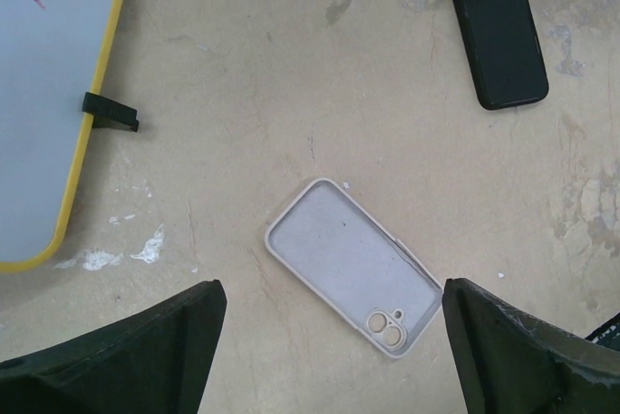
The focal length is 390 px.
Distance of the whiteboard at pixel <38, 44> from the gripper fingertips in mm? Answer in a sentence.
The distance from the fingertips to the whiteboard is 234 mm.
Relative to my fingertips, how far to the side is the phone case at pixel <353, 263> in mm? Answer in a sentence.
Measured sideways from the fingers, the position of the phone case at pixel <353, 263> is 6 mm right.
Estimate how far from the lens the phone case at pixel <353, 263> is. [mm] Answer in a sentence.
The z-distance from the camera to the phone case at pixel <353, 263> is 321 mm.
